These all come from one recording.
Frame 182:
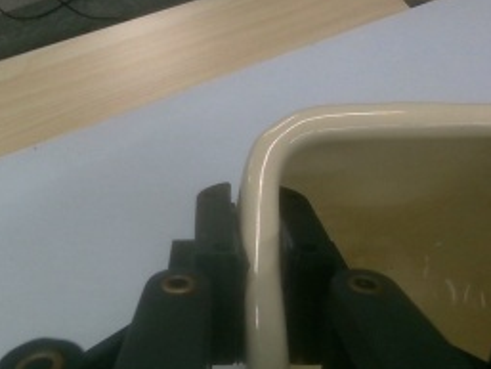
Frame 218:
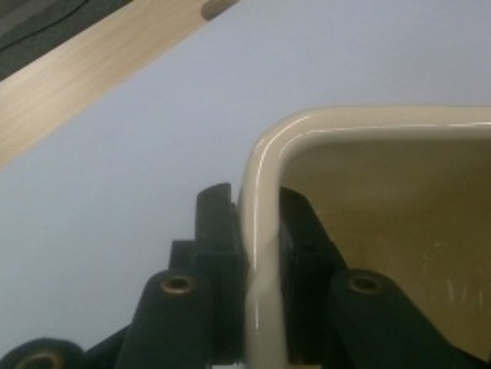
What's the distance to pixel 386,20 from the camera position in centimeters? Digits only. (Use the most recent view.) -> 39.8
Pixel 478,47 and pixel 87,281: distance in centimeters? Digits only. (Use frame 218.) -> 37.7
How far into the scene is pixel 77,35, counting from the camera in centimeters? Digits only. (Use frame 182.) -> 120.2
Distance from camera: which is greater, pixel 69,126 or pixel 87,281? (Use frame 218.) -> pixel 69,126
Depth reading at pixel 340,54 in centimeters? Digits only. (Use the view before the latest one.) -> 30.1
